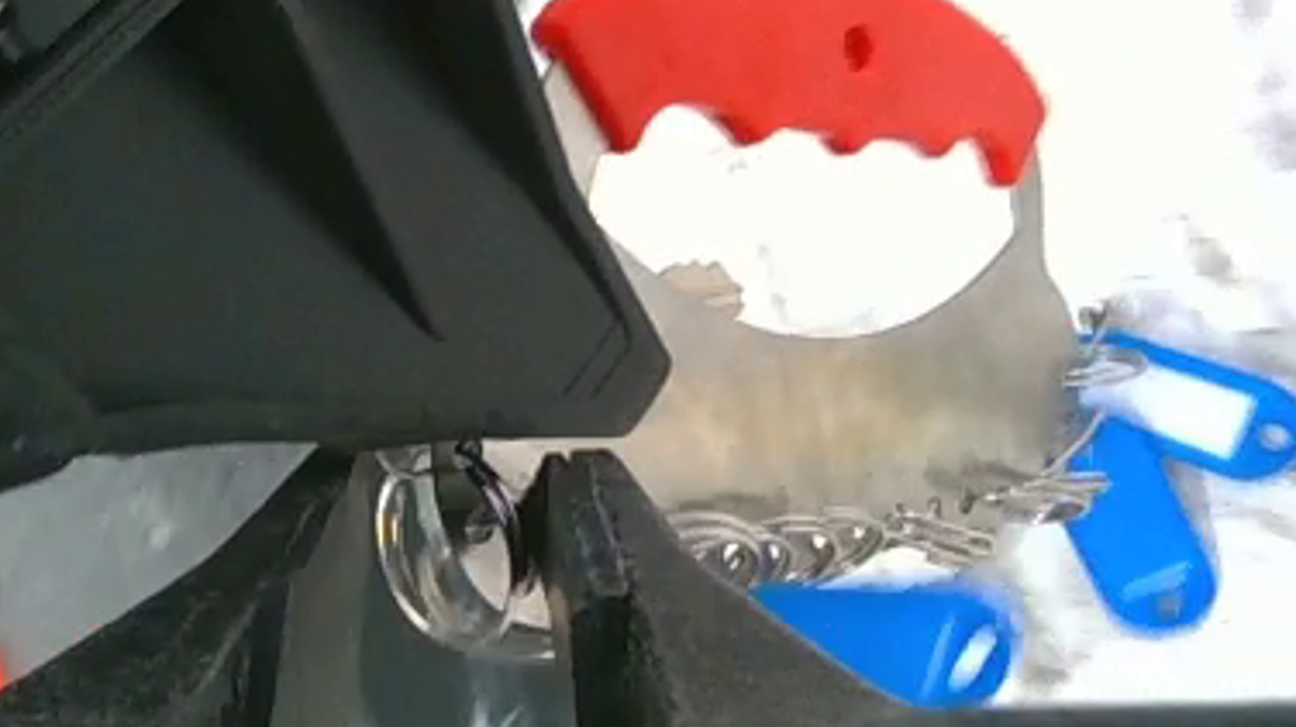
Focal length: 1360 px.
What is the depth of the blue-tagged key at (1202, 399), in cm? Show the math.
Real size ≈ 2.0 cm
Opposite edges: (1182, 459), (1214, 364)
Apparent size = √((1214 - 1182)² + (459 - 364)²) = 100 px
Depth = focal length · real size / apparent size = 1360 · 2.0 / 100 = 27.2 cm
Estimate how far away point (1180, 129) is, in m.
0.278
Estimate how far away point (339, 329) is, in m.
0.131
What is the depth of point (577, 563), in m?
0.110
